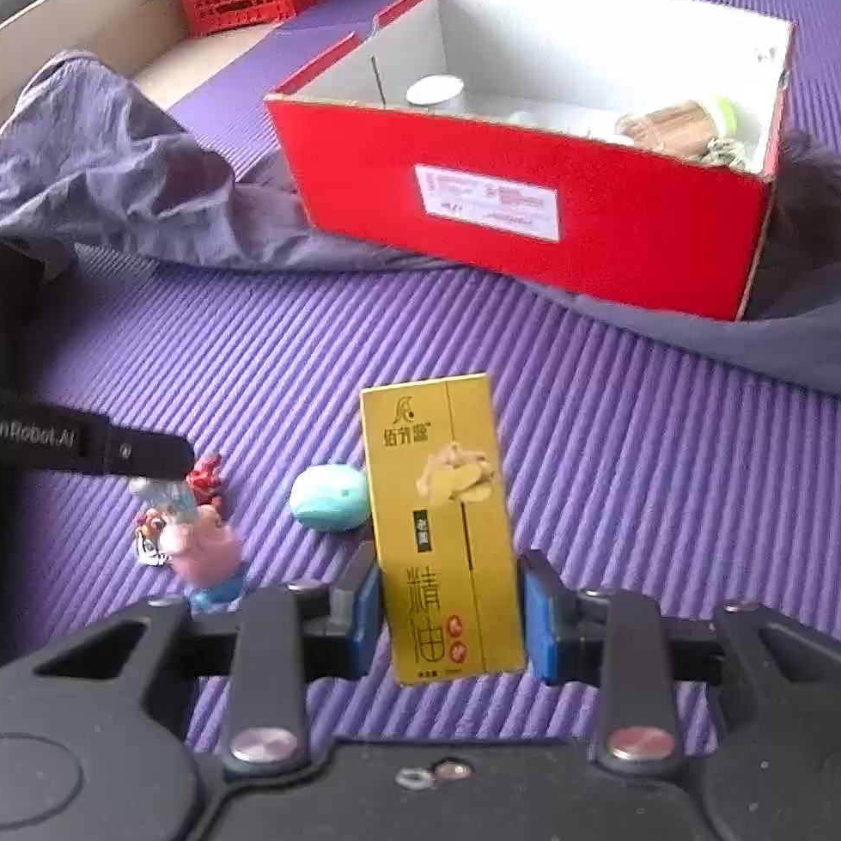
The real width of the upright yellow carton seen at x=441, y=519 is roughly 27 millimetres.
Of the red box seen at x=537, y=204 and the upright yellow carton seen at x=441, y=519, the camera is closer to the upright yellow carton.
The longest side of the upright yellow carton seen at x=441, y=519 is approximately 62 millimetres.
